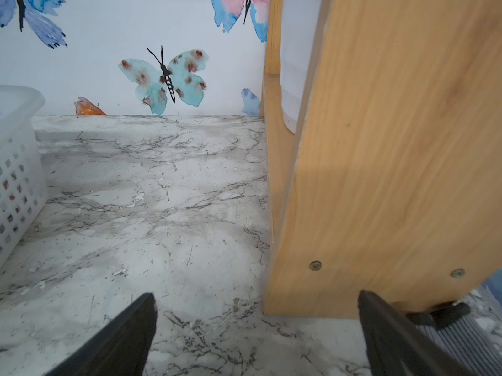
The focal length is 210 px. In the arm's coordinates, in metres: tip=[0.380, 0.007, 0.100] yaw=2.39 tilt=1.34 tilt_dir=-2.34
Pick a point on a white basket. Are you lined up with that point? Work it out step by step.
White basket: pixel (3, 129)
Spot straight below the gripper: (242, 364)
Offset right in the image ≈ -0.186 m
Offset up in the image ≈ 0.101 m
Image right, in the arm's axes = (cos(yaw), sin(yaw)) = (cos(2.39), sin(2.39)) = (-0.731, 0.683)
Image up, in the arm's axes = (-sin(yaw), cos(yaw)) = (-0.683, -0.731)
Move = offset right × image right + offset up × image up = -0.186 × (-0.731, 0.683) + 0.101 × (-0.683, -0.731) = (0.067, -0.201) m
Goal = tip + move = (0.380, 0.007) + (0.067, -0.201) = (0.447, -0.194) m
Length of the move = √(0.067² + (-0.201)²) = 0.212 m
Lined up (within 0.02 m)? 0.212 ≥ 0.02, so no
